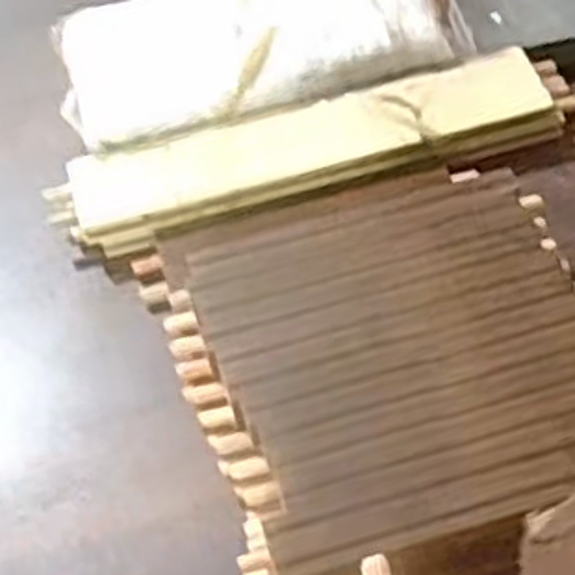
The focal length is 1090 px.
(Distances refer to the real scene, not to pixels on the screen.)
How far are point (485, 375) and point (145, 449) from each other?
0.181 meters

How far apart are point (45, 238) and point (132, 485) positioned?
0.174 m

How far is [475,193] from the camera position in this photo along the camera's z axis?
0.568m

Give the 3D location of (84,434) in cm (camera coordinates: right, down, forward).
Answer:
(-10.7, 7.7, 57.4)

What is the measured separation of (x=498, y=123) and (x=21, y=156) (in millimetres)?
296

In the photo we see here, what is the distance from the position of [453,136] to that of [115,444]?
0.261 meters

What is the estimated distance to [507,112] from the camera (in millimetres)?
643

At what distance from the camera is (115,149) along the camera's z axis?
25.39 inches

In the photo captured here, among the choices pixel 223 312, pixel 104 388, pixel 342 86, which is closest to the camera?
pixel 223 312

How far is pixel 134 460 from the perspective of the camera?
56.5 centimetres

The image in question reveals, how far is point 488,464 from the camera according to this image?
48.4cm

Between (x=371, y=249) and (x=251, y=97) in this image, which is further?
(x=251, y=97)

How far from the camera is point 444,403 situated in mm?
502

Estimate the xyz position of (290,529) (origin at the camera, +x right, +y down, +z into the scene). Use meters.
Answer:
(0.001, 0.103, 0.466)

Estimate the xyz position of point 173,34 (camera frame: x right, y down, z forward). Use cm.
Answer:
(-7.0, -15.5, 66.7)

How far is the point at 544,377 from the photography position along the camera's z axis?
50.4cm

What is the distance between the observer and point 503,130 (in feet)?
2.115

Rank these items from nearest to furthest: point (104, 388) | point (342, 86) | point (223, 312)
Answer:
point (223, 312), point (104, 388), point (342, 86)

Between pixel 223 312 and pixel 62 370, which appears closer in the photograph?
pixel 223 312

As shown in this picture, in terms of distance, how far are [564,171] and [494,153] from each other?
0.044 metres

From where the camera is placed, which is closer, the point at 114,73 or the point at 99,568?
the point at 99,568

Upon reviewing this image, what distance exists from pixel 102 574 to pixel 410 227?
22.9 cm

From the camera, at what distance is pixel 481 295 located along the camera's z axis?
53.0 cm
